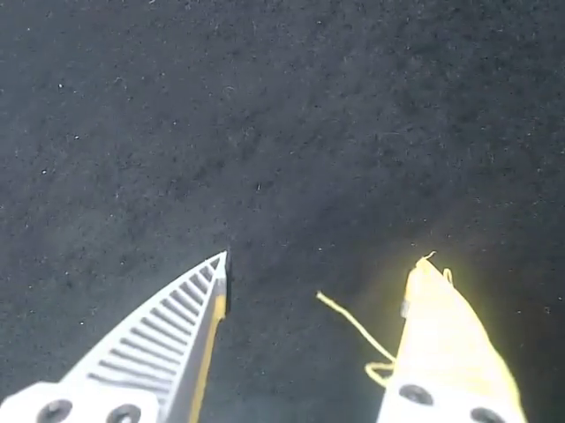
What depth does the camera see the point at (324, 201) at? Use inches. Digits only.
8
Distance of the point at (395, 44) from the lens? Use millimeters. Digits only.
212
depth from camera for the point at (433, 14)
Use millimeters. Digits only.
213
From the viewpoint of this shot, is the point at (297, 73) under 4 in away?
No.
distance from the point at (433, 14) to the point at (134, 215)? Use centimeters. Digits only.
19
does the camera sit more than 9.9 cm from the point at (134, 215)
Yes.
